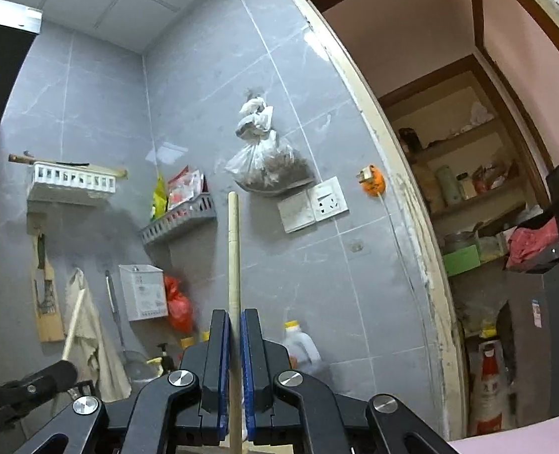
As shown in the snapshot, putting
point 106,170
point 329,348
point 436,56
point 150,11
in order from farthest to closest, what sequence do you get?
point 436,56 → point 150,11 → point 106,170 → point 329,348

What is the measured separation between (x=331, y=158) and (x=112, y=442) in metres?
0.731

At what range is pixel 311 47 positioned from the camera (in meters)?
0.774

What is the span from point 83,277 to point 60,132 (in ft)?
1.615

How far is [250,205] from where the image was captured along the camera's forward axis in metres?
0.842

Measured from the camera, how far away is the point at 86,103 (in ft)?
2.919

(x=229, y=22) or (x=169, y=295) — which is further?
(x=229, y=22)

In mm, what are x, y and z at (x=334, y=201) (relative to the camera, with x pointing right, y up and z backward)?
(130, 61, -714)

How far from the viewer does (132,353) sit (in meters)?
0.744

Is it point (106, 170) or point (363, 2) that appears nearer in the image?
point (106, 170)

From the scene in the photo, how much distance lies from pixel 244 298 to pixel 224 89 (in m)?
0.665

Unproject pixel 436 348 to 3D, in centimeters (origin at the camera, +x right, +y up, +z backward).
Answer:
(35.2, -25.4, -57.0)

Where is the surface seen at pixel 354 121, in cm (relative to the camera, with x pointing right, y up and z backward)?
(18.8, 25.4, -70.5)

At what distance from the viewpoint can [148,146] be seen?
1.089 m

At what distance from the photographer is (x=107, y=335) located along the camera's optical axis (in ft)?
2.198

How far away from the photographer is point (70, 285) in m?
0.657

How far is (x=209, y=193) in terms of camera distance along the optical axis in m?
0.918

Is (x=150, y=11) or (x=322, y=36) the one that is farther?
(x=150, y=11)

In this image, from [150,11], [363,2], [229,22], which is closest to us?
[229,22]

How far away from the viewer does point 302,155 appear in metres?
0.769

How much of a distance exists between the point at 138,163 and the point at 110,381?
2.479 feet

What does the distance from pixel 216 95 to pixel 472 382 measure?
1.829 m

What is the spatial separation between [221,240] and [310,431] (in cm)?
84.9
